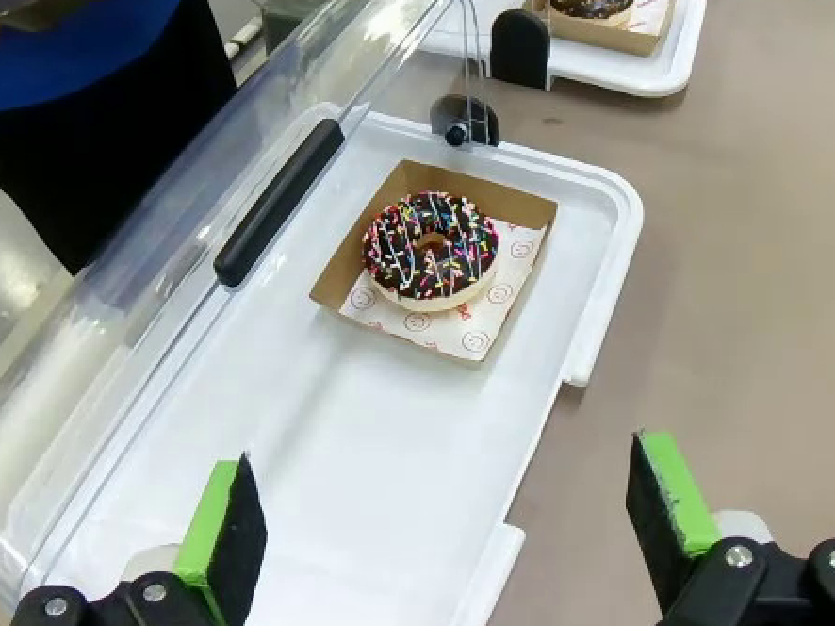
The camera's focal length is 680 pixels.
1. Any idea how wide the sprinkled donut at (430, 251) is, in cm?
9.2 centimeters
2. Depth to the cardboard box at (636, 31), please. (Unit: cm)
60.4 centimeters
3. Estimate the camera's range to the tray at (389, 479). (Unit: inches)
16.0 inches
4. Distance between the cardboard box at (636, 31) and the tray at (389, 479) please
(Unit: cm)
46.1 centimeters
